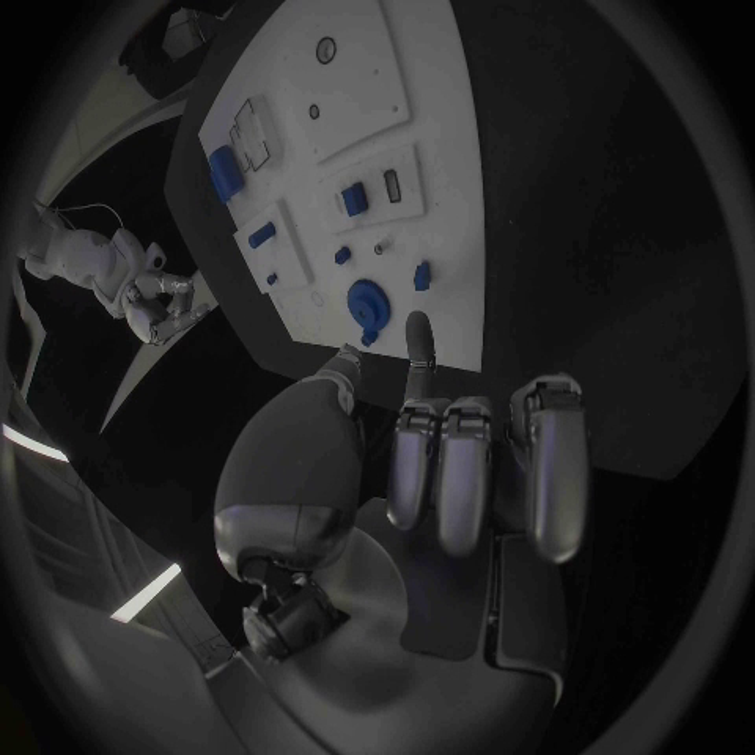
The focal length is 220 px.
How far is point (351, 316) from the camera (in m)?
0.312
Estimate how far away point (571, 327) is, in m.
0.158
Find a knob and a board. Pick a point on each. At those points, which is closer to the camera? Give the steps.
Knob: pixel (365, 301), depth: about 25.5 cm
Board: pixel (441, 159), depth: about 13.4 cm
Compare the depths: 13.4 < 25.5
Answer: board
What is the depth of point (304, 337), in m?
0.418
